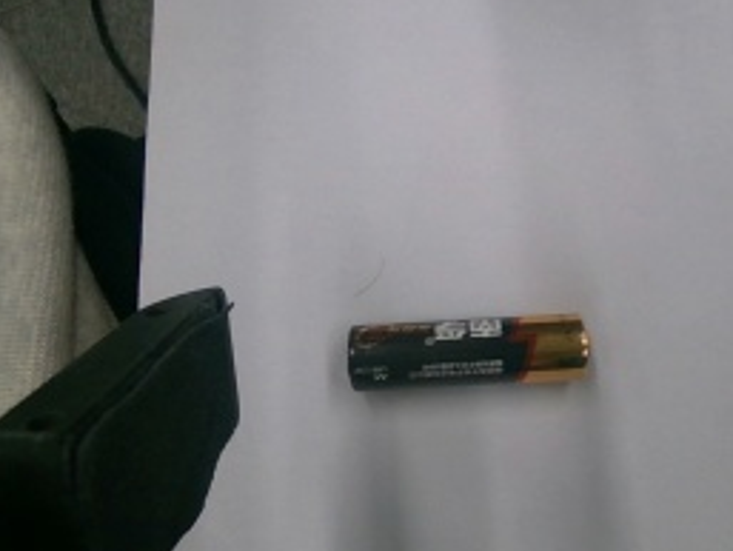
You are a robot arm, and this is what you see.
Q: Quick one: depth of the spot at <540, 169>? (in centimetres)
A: Roughly 14.5 centimetres
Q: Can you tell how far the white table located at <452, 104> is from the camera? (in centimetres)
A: Roughly 15.3 centimetres
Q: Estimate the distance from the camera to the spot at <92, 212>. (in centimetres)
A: Roughly 25.1 centimetres
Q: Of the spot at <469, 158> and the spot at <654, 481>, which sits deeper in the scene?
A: The spot at <469, 158>
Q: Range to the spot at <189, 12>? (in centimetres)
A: Roughly 17.0 centimetres
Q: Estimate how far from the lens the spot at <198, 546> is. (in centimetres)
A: Roughly 13.6 centimetres
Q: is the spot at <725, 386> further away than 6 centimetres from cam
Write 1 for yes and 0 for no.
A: 1
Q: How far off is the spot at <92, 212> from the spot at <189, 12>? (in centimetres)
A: Roughly 10.9 centimetres
